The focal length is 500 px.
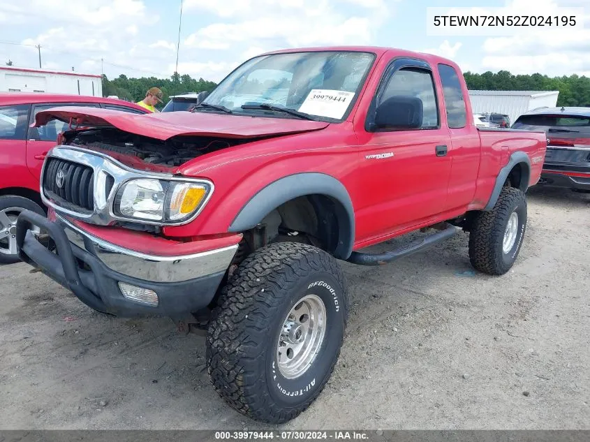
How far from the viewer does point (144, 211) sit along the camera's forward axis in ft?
7.61

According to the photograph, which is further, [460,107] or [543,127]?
[543,127]

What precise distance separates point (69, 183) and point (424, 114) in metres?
2.69

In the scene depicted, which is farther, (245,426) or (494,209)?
(494,209)

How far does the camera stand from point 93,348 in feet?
11.3

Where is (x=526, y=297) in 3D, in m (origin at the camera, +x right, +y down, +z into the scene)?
(2.16, 0.71, 4.66)

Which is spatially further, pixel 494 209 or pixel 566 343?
pixel 494 209

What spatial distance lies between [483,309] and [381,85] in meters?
2.20

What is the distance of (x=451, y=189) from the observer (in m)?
4.19

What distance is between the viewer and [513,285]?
195 inches

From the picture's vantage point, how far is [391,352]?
3537 mm

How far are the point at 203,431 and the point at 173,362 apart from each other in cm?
75

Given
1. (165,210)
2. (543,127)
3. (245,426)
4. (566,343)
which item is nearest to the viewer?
(165,210)

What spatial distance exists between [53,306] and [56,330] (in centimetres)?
46

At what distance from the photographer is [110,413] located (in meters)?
2.77

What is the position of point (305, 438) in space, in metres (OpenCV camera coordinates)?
(0.06, 1.16, 2.65)

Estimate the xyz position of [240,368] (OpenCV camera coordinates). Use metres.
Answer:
(-0.26, 0.71, 2.40)

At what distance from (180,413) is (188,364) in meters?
0.52

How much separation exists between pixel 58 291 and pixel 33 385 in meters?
1.49

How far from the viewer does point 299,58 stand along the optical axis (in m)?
3.75

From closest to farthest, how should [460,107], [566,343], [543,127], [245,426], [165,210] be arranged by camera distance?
[165,210], [245,426], [566,343], [460,107], [543,127]

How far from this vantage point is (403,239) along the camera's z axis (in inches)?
245

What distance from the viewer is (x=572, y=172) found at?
868cm
